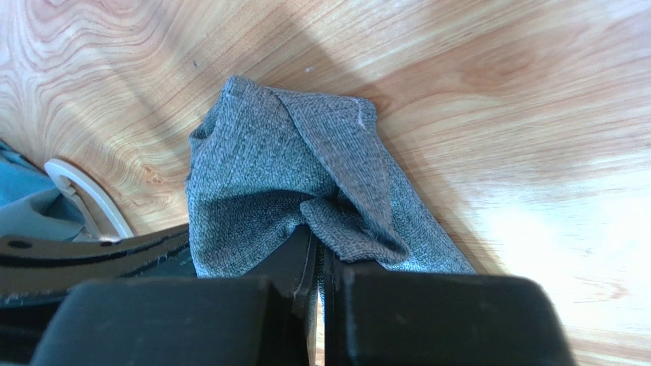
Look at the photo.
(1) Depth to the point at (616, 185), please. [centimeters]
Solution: 9.5
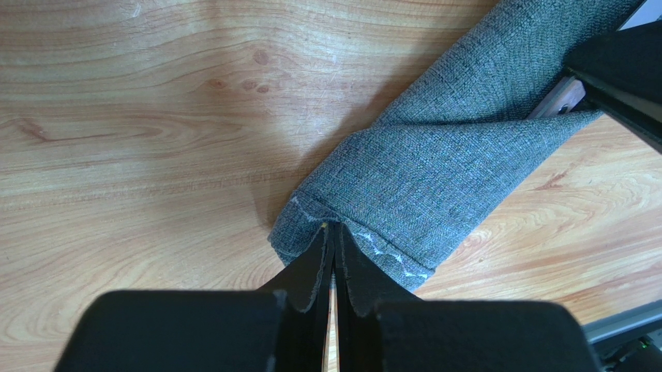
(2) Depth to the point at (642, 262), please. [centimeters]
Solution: 32.9
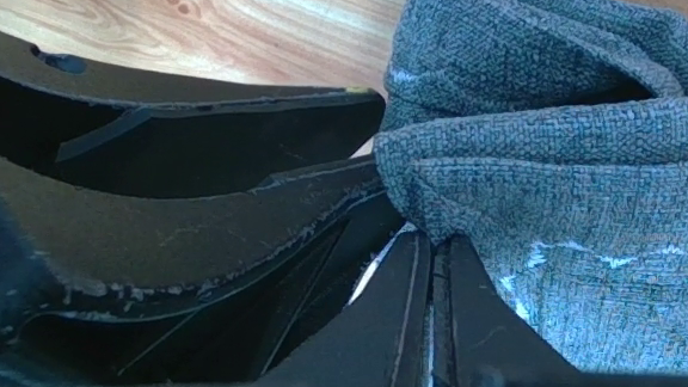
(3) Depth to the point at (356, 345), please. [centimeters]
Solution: 9.2
